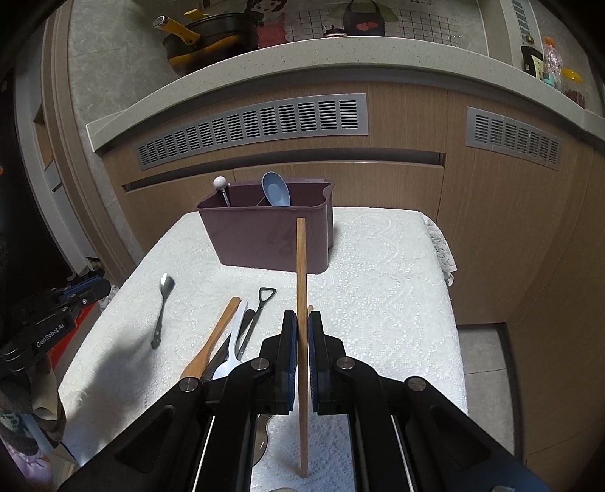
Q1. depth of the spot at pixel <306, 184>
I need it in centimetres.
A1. Its depth is about 32.1 centimetres.

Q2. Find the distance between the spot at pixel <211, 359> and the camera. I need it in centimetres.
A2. About 23.1 centimetres from the camera.

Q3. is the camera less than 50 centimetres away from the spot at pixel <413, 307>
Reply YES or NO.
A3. YES

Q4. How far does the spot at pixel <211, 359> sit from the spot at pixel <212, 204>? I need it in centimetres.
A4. The distance is about 22.7 centimetres.

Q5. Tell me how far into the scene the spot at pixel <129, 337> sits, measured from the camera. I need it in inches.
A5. Roughly 10.3 inches.

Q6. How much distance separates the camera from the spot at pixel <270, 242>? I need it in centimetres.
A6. It's 30.6 centimetres away.

